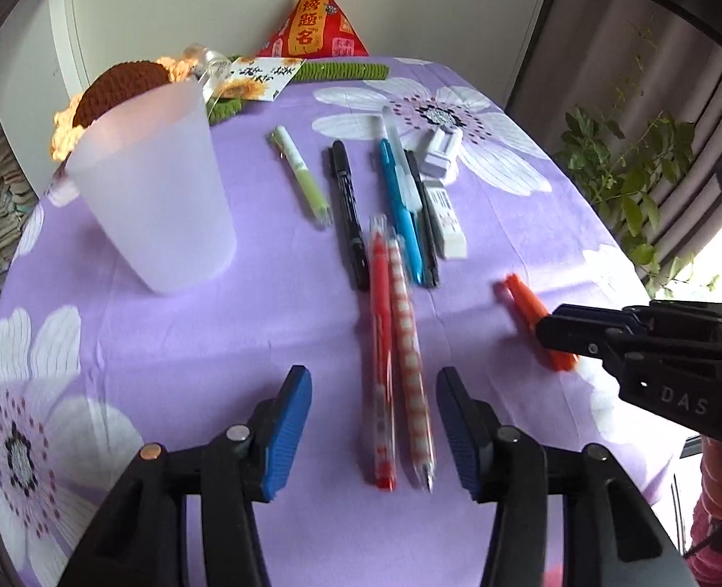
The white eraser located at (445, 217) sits 18.9 centimeters from the camera.
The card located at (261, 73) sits 26.7 centimeters from the camera.
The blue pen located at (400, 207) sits 18.9 centimeters from the camera.
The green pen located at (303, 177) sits 20.3 centimeters from the camera.
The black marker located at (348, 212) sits 19.0 centimeters from the camera.
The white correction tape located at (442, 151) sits 22.6 centimeters from the camera.
